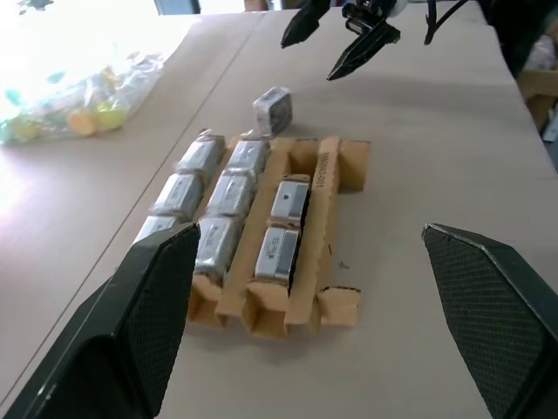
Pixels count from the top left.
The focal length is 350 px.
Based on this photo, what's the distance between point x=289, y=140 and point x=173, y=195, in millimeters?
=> ~111 millimeters
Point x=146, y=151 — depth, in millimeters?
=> ~376 millimeters
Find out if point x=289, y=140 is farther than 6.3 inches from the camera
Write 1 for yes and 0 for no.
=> 1
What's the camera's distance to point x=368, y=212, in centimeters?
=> ~28.7 centimeters
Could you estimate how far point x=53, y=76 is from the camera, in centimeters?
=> ~42.9 centimeters
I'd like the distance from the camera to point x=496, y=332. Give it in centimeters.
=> ~6.9 centimeters
